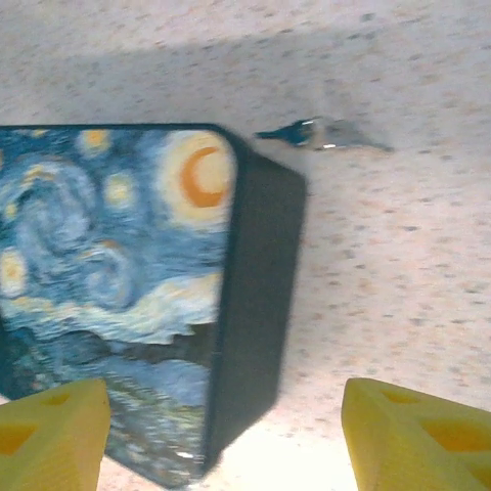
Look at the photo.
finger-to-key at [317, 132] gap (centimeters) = 13.8
